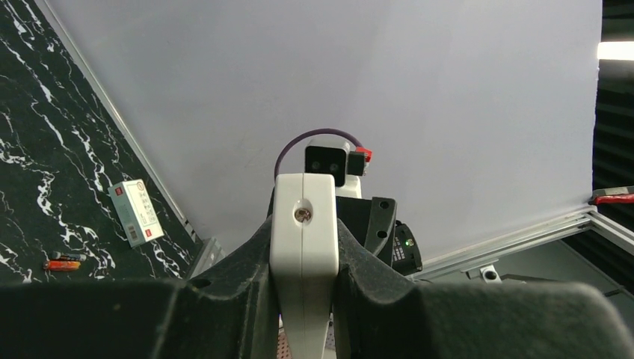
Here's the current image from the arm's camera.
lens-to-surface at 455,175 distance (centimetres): 76.1
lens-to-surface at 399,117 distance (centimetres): 70.0
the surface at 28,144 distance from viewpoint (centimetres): 44.4
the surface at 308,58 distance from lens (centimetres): 65.4
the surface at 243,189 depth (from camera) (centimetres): 77.8
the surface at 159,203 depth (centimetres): 68.5
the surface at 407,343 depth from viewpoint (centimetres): 4.3
